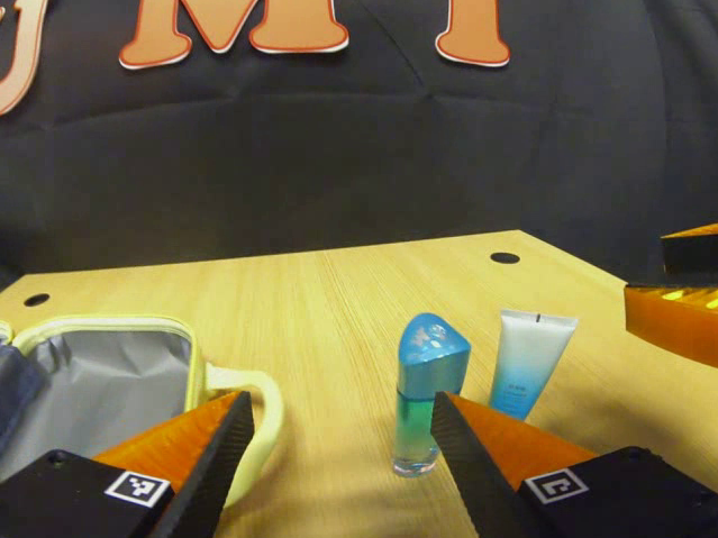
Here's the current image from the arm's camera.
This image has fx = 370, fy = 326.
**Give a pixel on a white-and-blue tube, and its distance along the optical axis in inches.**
(528, 379), 9 inches

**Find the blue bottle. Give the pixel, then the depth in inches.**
(426, 390), 7 inches

